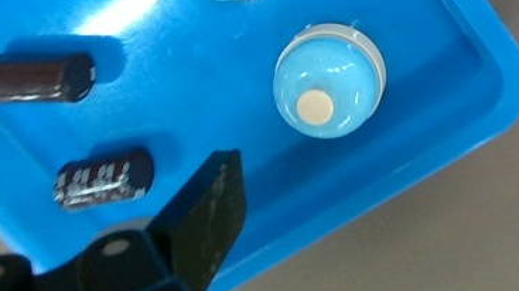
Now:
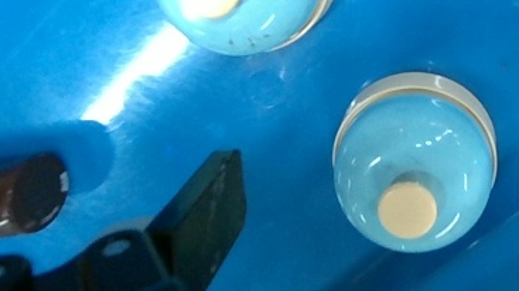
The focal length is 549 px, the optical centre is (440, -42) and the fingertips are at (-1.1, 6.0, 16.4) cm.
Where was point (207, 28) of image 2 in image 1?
out of view
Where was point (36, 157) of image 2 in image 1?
[74, 55]
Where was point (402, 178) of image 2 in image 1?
[314, 88]
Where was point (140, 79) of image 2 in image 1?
[150, 10]
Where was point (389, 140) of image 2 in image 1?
[311, 64]
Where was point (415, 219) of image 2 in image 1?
[318, 113]
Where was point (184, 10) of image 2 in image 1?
out of view
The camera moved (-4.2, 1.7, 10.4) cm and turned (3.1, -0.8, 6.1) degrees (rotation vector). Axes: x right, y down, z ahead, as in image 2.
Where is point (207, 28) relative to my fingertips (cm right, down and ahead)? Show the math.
Same point in image 1: out of view, so can't triangulate
Depth ~ 17.6 cm
Right of the camera = (x - centre x) * depth / focal length = (207 - 440) * 17.6 / 549 = -7.5 cm
Down from the camera = (y - centre y) * depth / focal length = (28 - (-42)) * 17.6 / 549 = 2.2 cm
Offset = (right, down, depth) - fingertips = (-7.5, 2.2, 17.6) - (-1.1, 6.0, 16.4) = (-6.4, -3.8, 1.2) cm
Is that point where the fingertips would close? no
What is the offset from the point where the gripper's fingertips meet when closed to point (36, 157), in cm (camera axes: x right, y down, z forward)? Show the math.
Same point in image 1: (74, 55)
Lens distortion: small
With the camera's turn undone = (74, 55) rotated by (-3.1, 0.8, -6.1) degrees = (94, 123)
Shift in x = 94 - 36 = 58 px
Pixels from centre = 94 - 440 = -346 px
Depth = (focal length * move right - pixels from centre * move ahead) / shift = (549 * (-4.2) - (-346) * 10.4) / 58 = (-2305.8 - (-3598.4)) / 58 = 1292.6 / 58 = 22.3 cm
Right of the camera ~ -16.7 cm
Down from the camera ~ 8.2 cm
Offset = (right, down, depth) - fingertips = (-16.7, 8.2, 22.3) - (-1.1, 6.0, 16.4) = (-15.6, 2.2, 5.9) cm
Is that point where the fingertips would close? no
